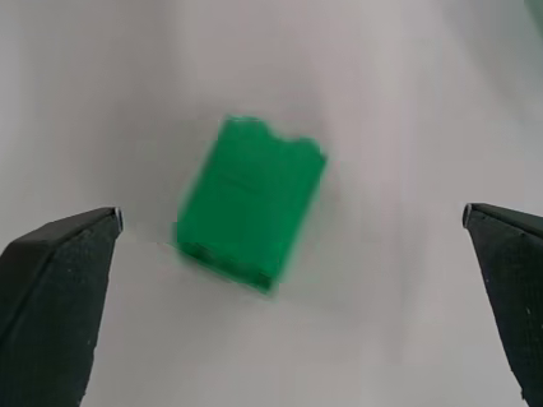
**Question:** Where along the depth axis is the point at (533, 235), counting from the camera?
[A] 4.0 cm
[B] 7.9 cm
**Answer:** B

**Question:** How much further from the camera does the point at (238, 309) appear to be than the point at (80, 271)?
[A] 23.5 cm
[B] 14.8 cm
[C] 9.3 cm
[D] 5.8 cm
**Answer:** D

**Question:** How far do you reckon the point at (165, 23) is from the point at (80, 271)?
[A] 2.6 cm
[B] 12.5 cm
[C] 5.7 cm
[D] 27.4 cm
**Answer:** B

**Question:** I need to know which is nearer the camera, the point at (168, 75) or the point at (245, 199).
[A] the point at (168, 75)
[B] the point at (245, 199)
**Answer:** B

**Question:** Along the viewing direction, how far away is the point at (535, 35)?
[A] 18.7 cm
[B] 26.5 cm
**Answer:** A

